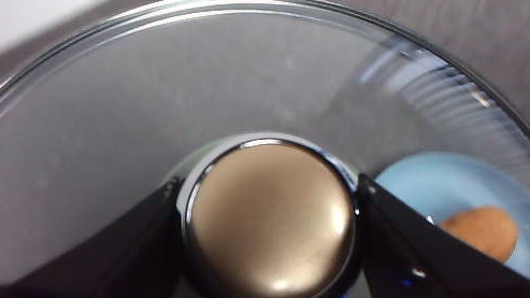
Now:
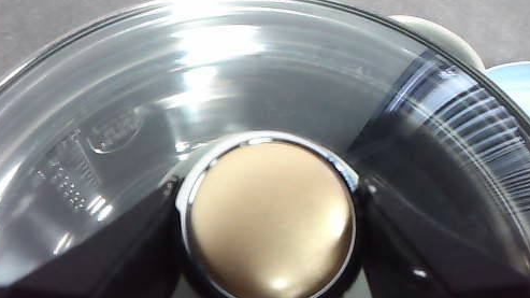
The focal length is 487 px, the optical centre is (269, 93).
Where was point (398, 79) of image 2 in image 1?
hidden
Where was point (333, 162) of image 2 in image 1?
moved
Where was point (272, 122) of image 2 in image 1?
hidden
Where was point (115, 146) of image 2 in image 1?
hidden
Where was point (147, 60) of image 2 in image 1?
hidden
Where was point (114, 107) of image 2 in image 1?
hidden
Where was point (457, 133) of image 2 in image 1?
hidden
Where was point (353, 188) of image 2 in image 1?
moved
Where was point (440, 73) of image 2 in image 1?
hidden
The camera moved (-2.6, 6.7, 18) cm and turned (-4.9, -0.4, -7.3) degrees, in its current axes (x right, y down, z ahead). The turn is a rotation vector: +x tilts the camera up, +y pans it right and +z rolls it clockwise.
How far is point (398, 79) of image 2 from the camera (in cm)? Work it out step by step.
Same point in image 1: hidden, so can't triangulate
Depth ≈ 18.5 cm
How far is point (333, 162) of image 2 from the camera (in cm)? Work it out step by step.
Same point in image 1: it moved, so can't triangulate
Depth ≈ 11.8 cm
